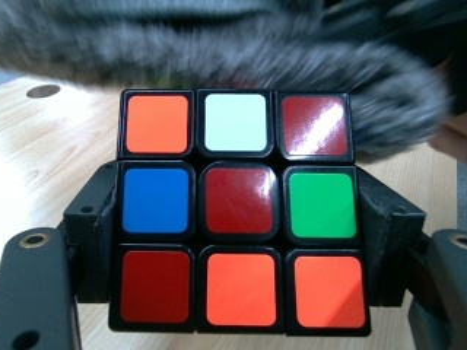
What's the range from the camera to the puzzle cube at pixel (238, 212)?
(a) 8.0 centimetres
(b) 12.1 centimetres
a
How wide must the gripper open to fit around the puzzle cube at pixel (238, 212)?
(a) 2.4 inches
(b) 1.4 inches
a
